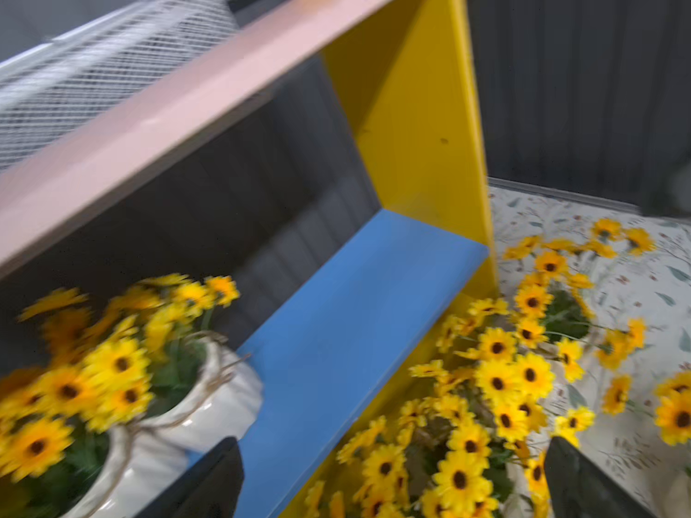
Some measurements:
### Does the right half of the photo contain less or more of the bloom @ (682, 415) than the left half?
more

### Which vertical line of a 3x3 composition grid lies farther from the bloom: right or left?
left

